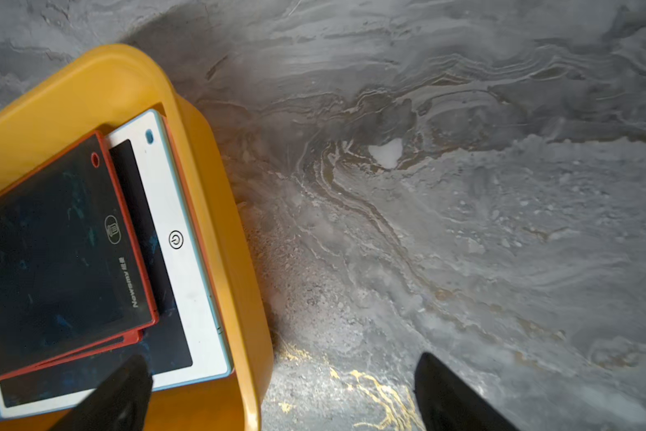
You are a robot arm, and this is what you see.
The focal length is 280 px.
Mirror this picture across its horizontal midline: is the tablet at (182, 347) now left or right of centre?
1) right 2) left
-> 2
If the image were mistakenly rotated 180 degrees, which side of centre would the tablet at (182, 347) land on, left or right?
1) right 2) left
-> 1
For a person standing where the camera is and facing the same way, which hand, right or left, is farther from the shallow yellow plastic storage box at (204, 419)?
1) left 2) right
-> 2
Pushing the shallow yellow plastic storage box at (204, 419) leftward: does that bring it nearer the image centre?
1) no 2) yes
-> 1
